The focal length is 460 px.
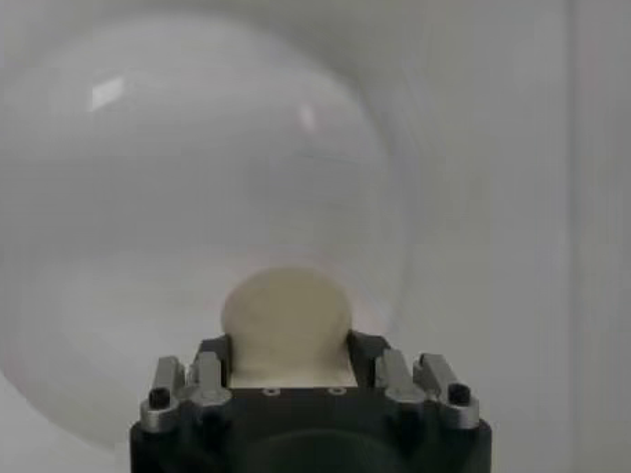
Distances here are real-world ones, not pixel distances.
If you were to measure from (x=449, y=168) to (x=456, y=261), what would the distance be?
81 millimetres

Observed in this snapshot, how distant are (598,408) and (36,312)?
50.4 cm

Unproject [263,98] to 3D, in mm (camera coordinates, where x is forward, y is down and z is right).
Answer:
(340, -103, -40)

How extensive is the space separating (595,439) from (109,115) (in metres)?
0.53

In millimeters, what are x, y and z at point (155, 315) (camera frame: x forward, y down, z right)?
(325, 58, -118)

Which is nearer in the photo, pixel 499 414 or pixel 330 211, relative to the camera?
pixel 330 211

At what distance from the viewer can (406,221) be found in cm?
37.7

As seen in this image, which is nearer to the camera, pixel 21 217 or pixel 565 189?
pixel 21 217

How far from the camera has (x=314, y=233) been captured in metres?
0.36

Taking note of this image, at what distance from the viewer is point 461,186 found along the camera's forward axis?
1.355 feet

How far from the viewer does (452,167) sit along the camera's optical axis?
41.0cm

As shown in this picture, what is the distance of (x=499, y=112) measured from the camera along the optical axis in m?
0.42

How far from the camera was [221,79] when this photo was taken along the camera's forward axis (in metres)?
0.33

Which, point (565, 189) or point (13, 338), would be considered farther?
point (565, 189)

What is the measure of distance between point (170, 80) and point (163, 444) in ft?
0.85

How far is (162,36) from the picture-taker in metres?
0.31

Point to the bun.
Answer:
[286, 317]

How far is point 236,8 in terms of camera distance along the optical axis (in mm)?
347
